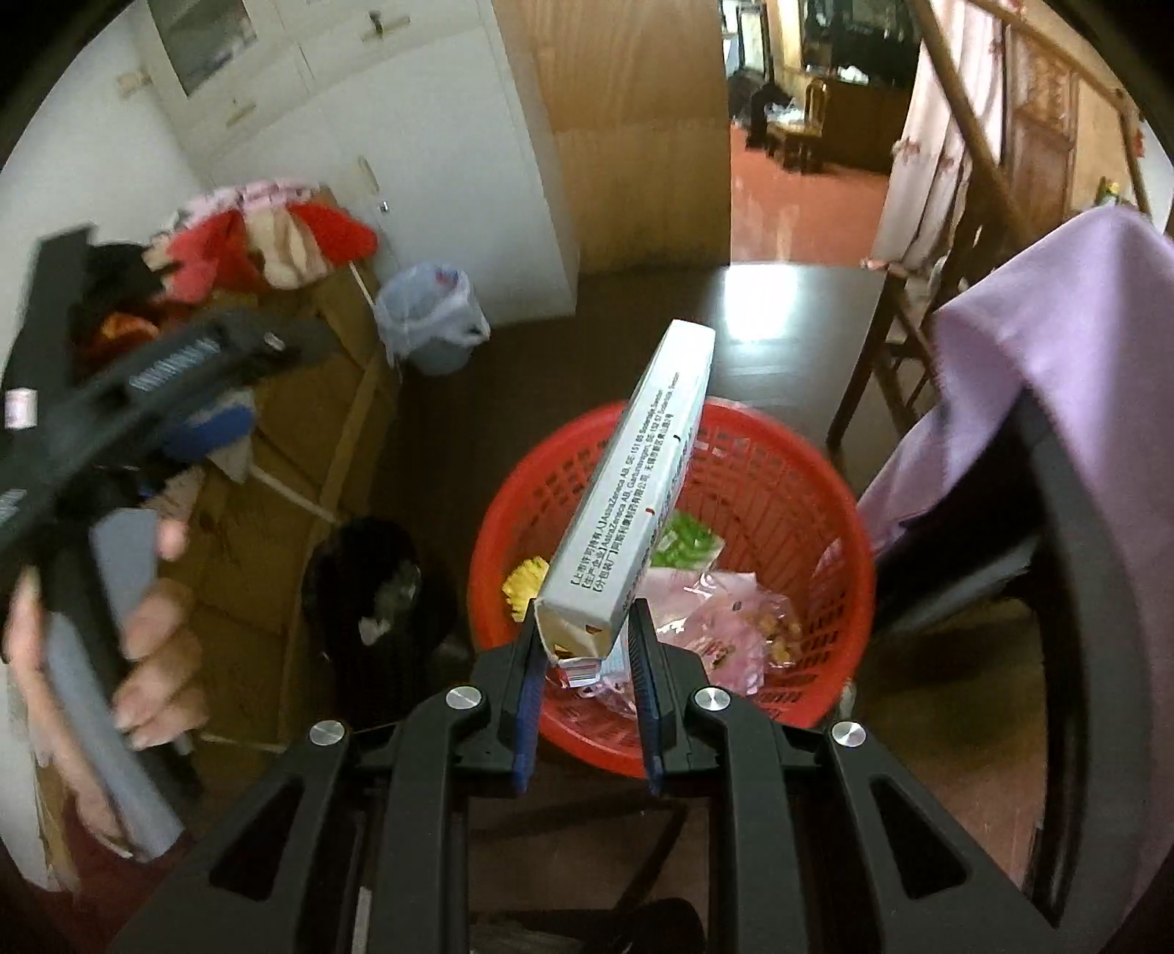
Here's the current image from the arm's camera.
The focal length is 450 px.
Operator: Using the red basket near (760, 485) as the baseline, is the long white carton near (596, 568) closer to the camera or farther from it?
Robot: Closer.
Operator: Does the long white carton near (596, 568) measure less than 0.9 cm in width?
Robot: No.
